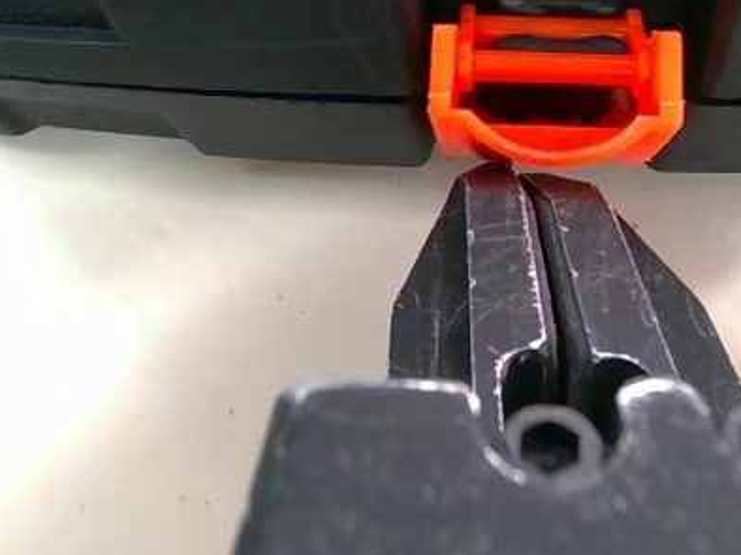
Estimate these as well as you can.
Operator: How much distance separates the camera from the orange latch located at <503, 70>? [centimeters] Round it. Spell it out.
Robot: eight centimetres
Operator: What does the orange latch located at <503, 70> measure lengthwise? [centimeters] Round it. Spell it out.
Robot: three centimetres
